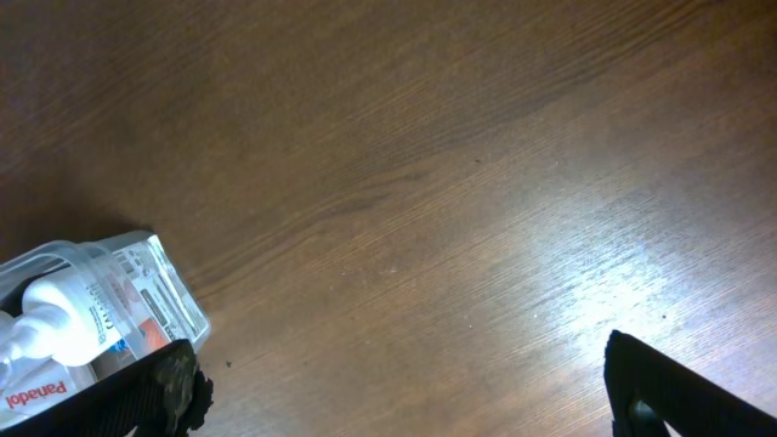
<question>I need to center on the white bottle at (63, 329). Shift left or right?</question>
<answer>left</answer>
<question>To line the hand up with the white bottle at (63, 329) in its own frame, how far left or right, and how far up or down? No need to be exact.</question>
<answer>left by 0.20 m and down by 0.09 m</answer>
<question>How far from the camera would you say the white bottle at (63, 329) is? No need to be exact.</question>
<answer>roughly 0.24 m</answer>
